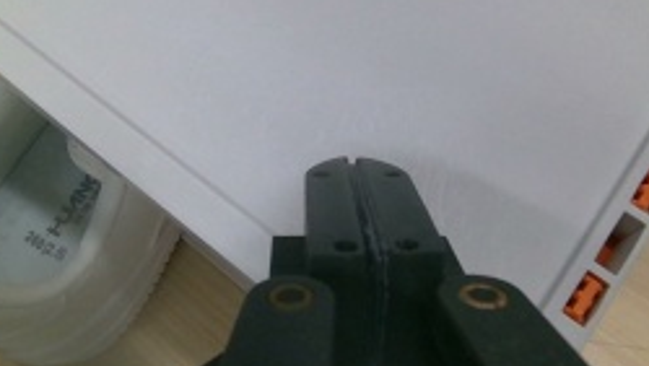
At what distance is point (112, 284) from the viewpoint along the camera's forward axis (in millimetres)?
226

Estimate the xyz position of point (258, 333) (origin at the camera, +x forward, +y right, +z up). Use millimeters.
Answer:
(64, -8, -17)

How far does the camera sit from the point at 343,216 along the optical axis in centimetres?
8.4

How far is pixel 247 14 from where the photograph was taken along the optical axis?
129 millimetres

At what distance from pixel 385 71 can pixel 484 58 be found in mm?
22

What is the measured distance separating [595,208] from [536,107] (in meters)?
0.024

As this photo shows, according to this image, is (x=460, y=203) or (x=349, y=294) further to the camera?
(x=460, y=203)

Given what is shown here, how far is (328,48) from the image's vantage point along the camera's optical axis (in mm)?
126

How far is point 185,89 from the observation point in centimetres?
12.3

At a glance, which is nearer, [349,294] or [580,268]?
[349,294]

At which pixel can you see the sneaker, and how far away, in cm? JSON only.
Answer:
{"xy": [32, 253], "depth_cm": 22.6}

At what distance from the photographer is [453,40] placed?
0.412ft

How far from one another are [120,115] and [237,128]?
2.6cm

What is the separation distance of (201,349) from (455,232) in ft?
0.642

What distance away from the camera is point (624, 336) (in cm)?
27.0

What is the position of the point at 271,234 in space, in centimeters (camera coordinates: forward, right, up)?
(11.0, -1.0, -1.0)

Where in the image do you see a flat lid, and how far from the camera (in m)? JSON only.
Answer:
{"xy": [338, 6], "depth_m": 0.129}

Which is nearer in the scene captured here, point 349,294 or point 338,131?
point 349,294

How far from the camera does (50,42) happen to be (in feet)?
0.420
